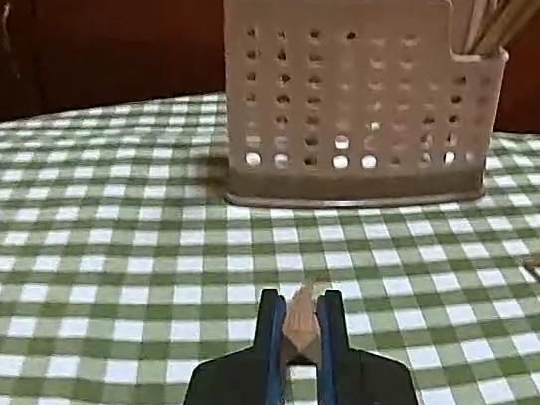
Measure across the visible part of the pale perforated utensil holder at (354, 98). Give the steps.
True size ≈ 18.0 cm
Edge pixels: (227, 88), (499, 88)
Apparent size = 499 − 227 = 272 px
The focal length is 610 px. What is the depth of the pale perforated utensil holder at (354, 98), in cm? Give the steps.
Depth = focal length × true size / apparent size = 610 × 18.0 / 272 = 40.4 cm
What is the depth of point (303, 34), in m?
0.360
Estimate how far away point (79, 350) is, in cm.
27.9
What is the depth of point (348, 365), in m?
0.095
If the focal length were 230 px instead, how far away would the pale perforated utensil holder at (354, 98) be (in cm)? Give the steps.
Depth = focal length × true size / apparent size = 230 × 18.0 / 272 = 15.2 cm
